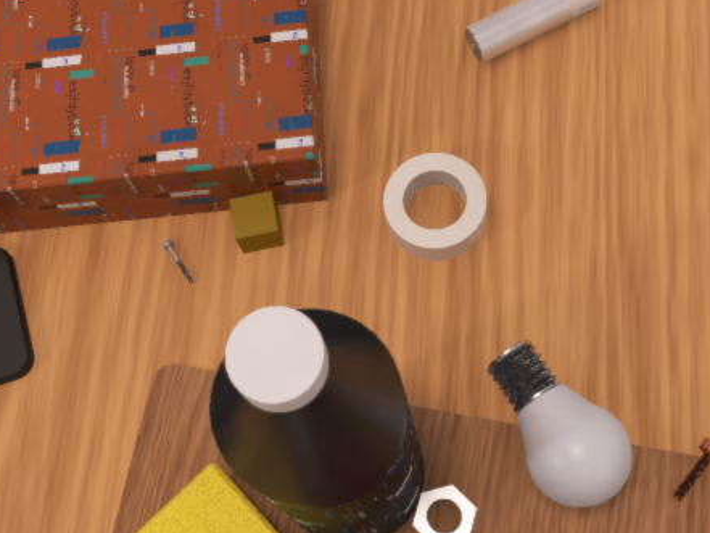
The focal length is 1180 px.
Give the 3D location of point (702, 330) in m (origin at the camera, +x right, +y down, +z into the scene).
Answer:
(0.168, 0.031, 0.571)

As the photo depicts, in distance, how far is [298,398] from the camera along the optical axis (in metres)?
0.351

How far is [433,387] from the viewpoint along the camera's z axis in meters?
0.575

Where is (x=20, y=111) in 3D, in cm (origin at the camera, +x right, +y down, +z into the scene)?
(-16.8, -7.7, 58.6)

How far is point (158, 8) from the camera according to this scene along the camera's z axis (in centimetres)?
59.7

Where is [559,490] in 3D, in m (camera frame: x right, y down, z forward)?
(0.089, 0.098, 0.517)

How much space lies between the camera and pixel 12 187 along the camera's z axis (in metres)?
0.573

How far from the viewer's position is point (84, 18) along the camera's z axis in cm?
60.0

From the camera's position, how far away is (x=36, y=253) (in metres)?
0.620

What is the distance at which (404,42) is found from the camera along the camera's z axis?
0.638 metres

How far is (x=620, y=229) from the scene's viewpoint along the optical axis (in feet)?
1.941

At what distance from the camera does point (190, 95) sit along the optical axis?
57.9cm
